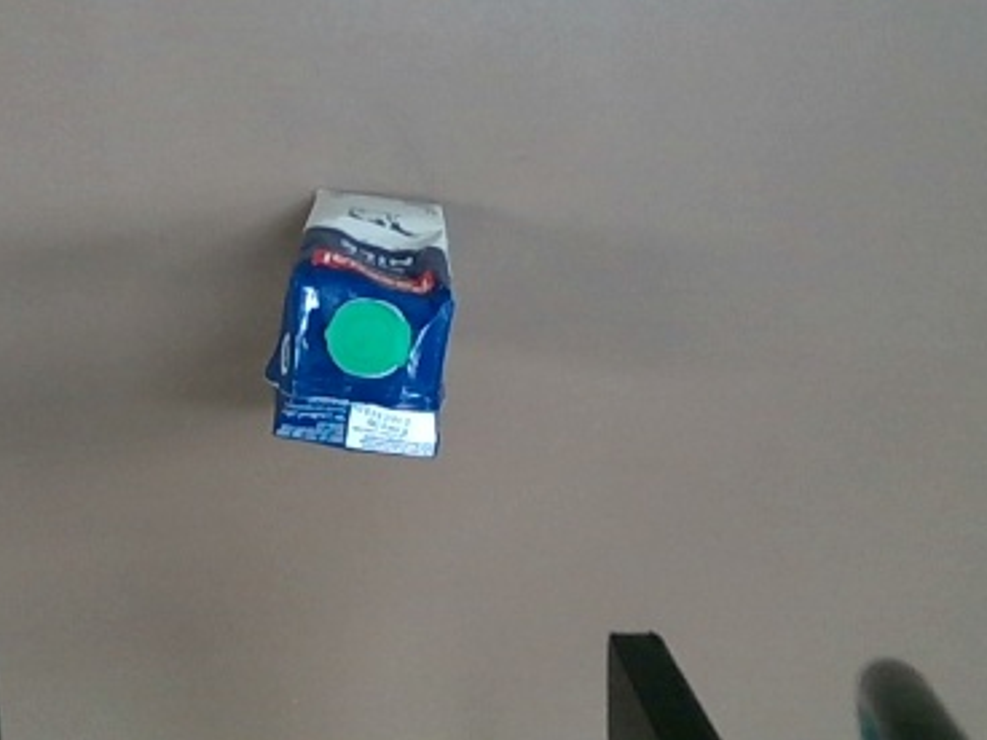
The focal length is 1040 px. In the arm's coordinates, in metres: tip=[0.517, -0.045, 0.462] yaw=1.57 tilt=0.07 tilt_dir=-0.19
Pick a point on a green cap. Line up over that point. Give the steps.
Green cap: pixel (368, 336)
Spot straight below the gripper: (346, 297)
Offset right in the image ~ 0.009 m
Offset up in the image ~ -0.015 m
Image right, in the arm's axes = (cos(yaw), sin(yaw)) = (cos(1.57), sin(1.57)) = (0.001, 1.000)
Image up, in the arm's axes = (-sin(yaw), cos(yaw)) = (-1.000, 0.001)
Move = offset right * image right + offset up * image up = 0.009 * (0.001, 1.000) + (-0.015) * (-1.000, 0.001) = (0.015, 0.009) m
Target = tip + move = (0.517, -0.045) + (0.015, 0.009) = (0.532, -0.036) m
Length of the move = sqrt(0.015**2 + 0.009**2) = 0.017 m
Lined up before moving (within 0.02 m)? 0.017 < 0.02, so yes
